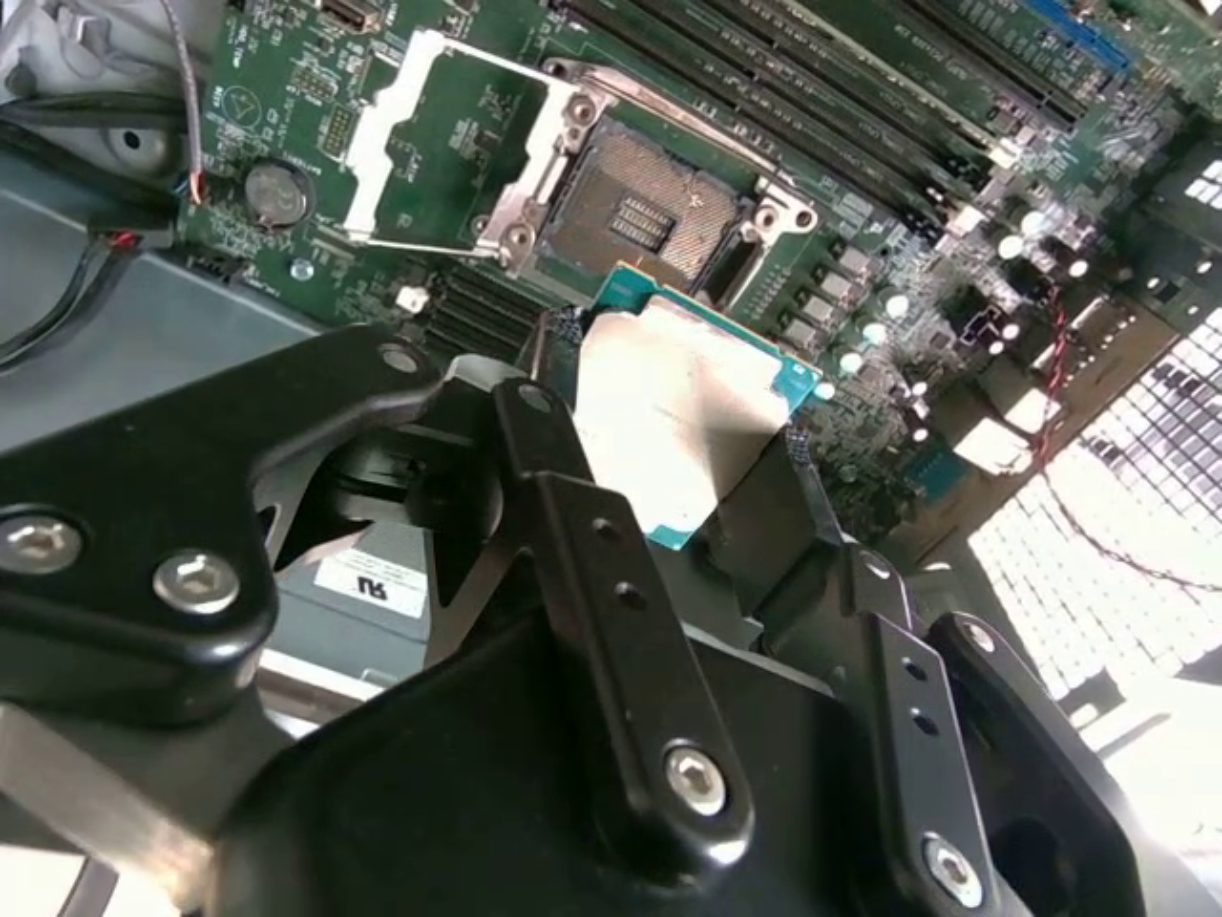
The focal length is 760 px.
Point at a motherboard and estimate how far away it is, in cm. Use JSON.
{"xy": [871, 180], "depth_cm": 24.7}
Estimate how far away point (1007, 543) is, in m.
0.27
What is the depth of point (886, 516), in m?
0.32
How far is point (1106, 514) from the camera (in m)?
0.24
